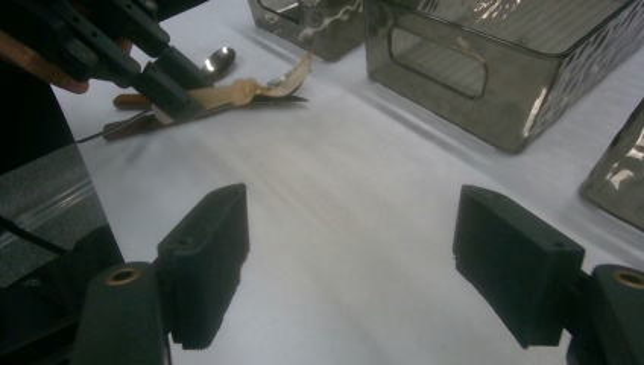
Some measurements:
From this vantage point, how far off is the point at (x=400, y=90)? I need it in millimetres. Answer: 280 millimetres.
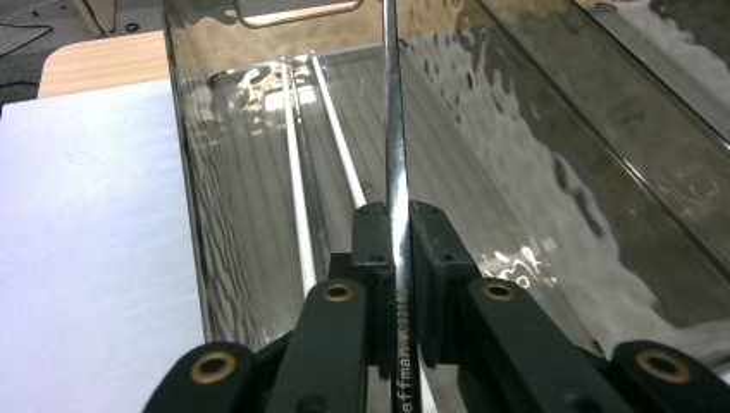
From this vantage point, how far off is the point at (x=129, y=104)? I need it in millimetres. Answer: 250 millimetres.
